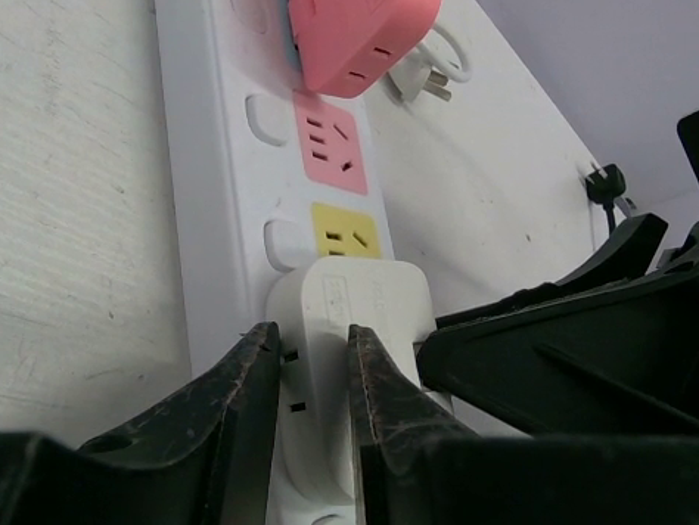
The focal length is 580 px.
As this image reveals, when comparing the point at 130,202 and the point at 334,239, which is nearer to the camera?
the point at 130,202

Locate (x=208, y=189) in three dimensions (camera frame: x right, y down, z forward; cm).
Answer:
(-4.1, -2.1, 16.8)

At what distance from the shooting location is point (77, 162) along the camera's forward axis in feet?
0.523

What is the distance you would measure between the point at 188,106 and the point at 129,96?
2.0 centimetres

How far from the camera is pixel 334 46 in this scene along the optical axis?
0.605ft

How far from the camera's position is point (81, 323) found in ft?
0.481

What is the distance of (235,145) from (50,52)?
58 millimetres

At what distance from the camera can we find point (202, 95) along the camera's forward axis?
174 millimetres

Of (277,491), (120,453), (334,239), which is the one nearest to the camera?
(120,453)

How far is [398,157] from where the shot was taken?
30.9 centimetres

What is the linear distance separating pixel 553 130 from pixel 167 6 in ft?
1.552

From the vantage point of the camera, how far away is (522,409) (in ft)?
0.547

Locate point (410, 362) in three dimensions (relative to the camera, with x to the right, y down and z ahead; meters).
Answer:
(0.012, 0.020, 0.114)

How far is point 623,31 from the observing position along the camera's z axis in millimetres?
569

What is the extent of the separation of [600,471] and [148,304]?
5.82 inches

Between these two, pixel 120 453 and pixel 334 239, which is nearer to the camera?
pixel 120 453

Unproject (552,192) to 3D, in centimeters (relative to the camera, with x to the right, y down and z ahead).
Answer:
(17.8, -6.1, 51.3)

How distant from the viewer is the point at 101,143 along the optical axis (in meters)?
0.167

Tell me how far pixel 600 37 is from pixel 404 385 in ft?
1.920

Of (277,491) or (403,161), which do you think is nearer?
(277,491)

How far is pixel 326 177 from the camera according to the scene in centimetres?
19.6

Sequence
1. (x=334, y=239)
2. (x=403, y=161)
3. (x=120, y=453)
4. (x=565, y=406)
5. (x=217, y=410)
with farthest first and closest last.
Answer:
(x=403, y=161)
(x=334, y=239)
(x=565, y=406)
(x=217, y=410)
(x=120, y=453)

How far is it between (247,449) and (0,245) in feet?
0.270
